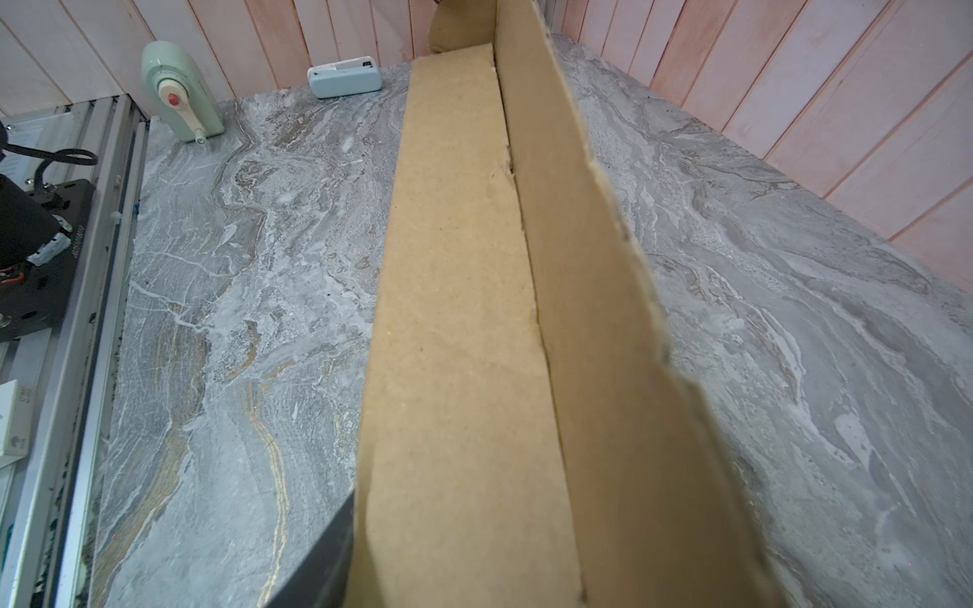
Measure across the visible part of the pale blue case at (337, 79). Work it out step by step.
True size ≈ 10.2 cm
Edges: (309, 85), (379, 71)
Size in pixels = √((379 − 309)² + (85 − 71)²) = 71 px
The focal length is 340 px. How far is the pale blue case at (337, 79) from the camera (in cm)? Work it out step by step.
Distance from the camera = focal length × true size ÷ size in pixels = 340 × 10.2 ÷ 71 = 48.8 cm
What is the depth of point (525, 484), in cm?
6.7
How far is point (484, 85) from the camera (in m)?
0.169
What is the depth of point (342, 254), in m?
0.340
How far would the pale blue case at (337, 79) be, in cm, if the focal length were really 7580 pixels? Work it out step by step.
Distance from the camera = focal length × true size ÷ size in pixels = 7580 × 10.2 ÷ 71 = 1089.0 cm
